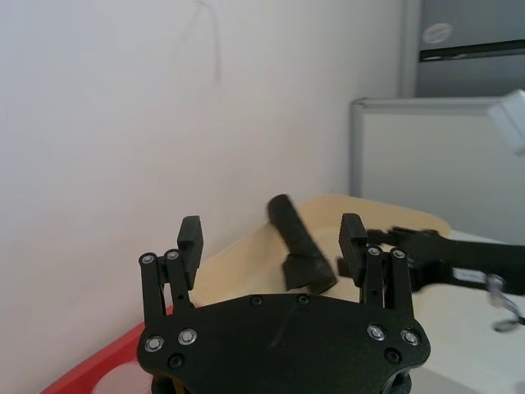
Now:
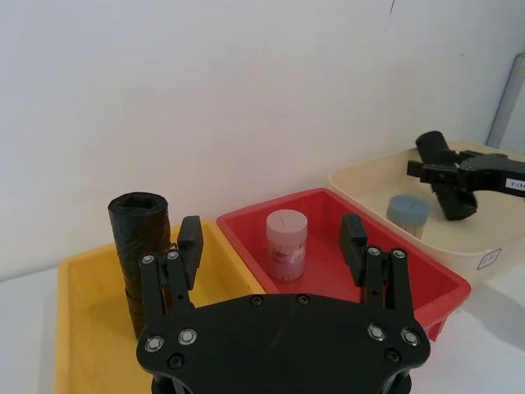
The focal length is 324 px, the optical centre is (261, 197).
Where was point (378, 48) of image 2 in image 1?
[216, 118]
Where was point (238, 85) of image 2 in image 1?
[33, 195]
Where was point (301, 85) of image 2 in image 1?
[132, 174]
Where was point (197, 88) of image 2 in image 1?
out of view
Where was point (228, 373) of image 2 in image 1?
on the gripper
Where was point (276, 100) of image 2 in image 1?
[101, 199]
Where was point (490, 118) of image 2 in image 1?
[347, 162]
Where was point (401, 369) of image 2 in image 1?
on the gripper
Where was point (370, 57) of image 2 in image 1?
[210, 129]
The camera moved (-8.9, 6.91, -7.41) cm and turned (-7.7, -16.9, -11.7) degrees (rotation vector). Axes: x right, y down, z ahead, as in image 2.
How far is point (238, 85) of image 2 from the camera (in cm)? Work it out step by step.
Same point in image 1: (33, 195)
Lens distortion: small
With the camera's turn undone = (33, 195) rotated by (7.7, 16.9, 11.7) degrees = (160, 123)
Parallax in x = 160 - 238 = -78 px
Pixels from centre = 160 - 261 = -101 px
Depth = (focal length * move right - pixels from centre * move ahead) / parallax = (324 * (-8.9) - (-101) * (-7.41)) / (-78) = (-2883.6 - 748.41) / (-78) = -3632.01 / (-78) = 46.6 cm
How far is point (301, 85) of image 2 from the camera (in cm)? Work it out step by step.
Same point in image 1: (132, 174)
Lens distortion: small
With the camera's turn undone = (132, 174) rotated by (7.7, 16.9, 11.7) degrees = (243, 117)
Parallax in x = 243 - 301 = -58 px
Pixels from centre = 243 - 261 = -18 px
Depth = (focal length * move right - pixels from centre * move ahead) / parallax = (324 * (-8.9) - (-18) * (-7.41)) / (-58) = (-2883.6 - 133.38) / (-58) = -3016.98 / (-58) = 52.0 cm
